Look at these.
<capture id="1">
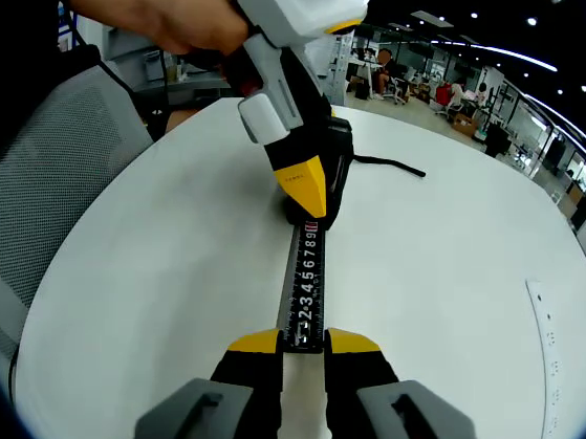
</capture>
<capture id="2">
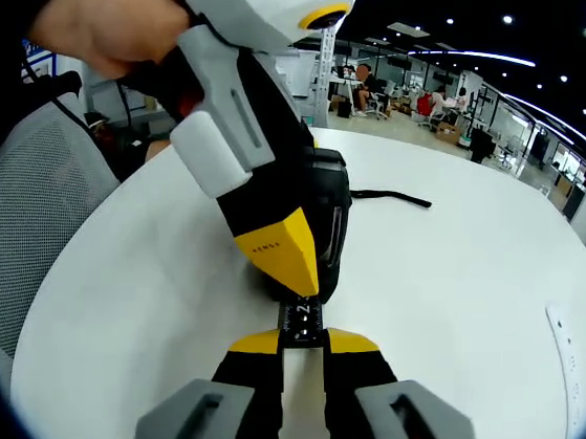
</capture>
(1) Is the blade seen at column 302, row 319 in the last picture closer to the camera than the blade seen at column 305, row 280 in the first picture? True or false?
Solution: True.
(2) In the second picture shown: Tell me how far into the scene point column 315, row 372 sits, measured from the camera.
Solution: Approx. 10.4 cm.
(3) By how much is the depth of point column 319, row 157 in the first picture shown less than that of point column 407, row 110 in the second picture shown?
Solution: 426.2 cm.
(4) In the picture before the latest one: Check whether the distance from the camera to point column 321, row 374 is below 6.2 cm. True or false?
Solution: False.
